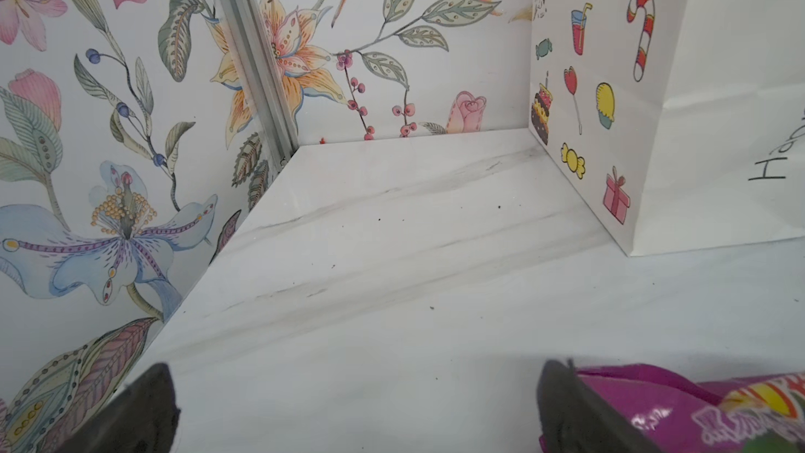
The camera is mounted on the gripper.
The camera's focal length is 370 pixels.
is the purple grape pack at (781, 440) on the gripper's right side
yes
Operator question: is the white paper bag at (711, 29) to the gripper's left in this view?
no
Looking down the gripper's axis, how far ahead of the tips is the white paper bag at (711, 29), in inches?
5.5 in
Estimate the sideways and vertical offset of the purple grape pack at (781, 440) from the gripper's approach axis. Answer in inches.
5.4 in right, then 1.4 in down
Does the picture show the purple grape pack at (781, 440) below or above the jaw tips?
below
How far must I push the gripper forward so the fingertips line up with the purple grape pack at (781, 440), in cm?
0.7 cm
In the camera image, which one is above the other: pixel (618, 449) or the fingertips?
the fingertips
